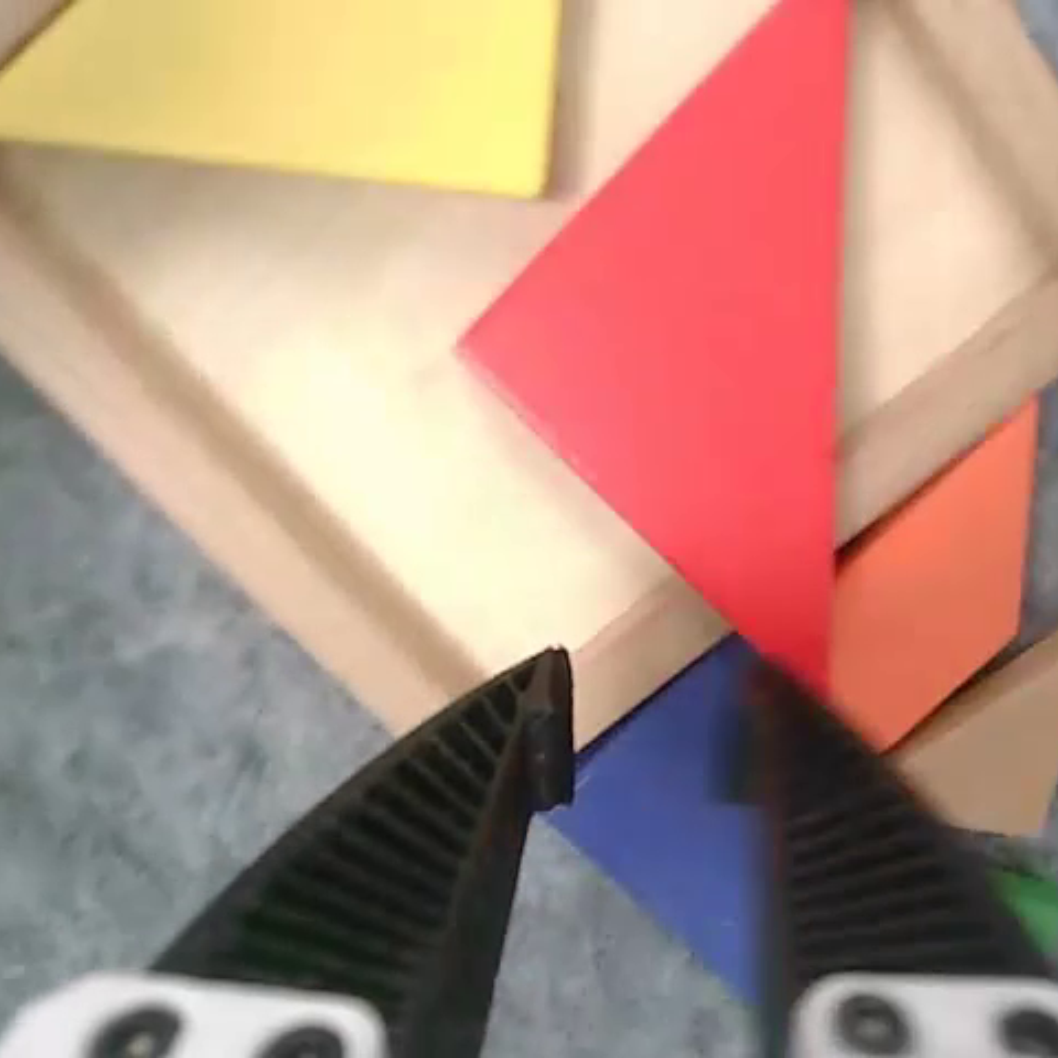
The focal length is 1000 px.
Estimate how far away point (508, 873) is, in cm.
10.2
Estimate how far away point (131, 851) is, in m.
0.156
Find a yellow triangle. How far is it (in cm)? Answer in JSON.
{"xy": [371, 89], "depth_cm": 12.1}
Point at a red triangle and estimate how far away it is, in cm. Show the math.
Pixel: (664, 342)
Opposite edges: (468, 333), (836, 345)
Size in the image = √((836 - 468)² + (345 - 333)²) = 368 px
Real size ≈ 4.8 cm
Depth = focal length × real size / size in the image = 1000 × 4.8 / 368 = 13.0 cm
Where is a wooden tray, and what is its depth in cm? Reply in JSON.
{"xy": [247, 331], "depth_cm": 13.4}
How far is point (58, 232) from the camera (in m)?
0.128
